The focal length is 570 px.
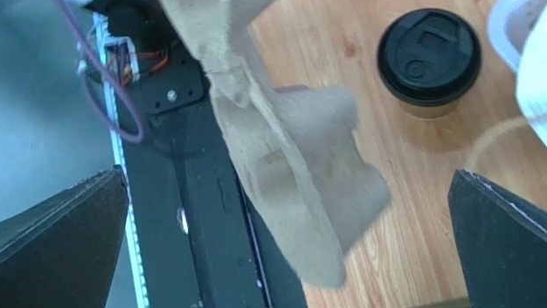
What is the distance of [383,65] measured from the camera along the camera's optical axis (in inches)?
18.99

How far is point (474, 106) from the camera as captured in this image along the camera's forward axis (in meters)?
0.548

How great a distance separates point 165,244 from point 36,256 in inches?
19.66

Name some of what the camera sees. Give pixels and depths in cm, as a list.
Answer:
- takeout coffee (428, 59): 46.5 cm

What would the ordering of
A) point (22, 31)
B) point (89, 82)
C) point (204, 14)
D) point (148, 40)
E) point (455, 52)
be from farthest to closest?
point (22, 31) > point (89, 82) > point (148, 40) > point (455, 52) > point (204, 14)

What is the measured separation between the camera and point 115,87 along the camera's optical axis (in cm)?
64.9

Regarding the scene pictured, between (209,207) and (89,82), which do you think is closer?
(209,207)

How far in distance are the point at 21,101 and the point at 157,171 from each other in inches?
8.39

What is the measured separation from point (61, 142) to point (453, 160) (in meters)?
0.435

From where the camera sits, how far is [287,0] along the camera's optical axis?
2.076 ft

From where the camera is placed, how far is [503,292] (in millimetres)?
113

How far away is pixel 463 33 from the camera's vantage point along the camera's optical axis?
1.511 ft

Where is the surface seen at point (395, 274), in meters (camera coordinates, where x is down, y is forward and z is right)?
(0.111, 0.530, 0.114)

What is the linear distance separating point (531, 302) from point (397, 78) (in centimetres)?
38.3

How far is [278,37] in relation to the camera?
624mm

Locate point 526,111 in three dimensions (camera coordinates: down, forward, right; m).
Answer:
(-0.033, 0.422, 0.193)

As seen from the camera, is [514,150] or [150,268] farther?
[150,268]

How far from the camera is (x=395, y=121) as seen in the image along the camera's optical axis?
56.6cm
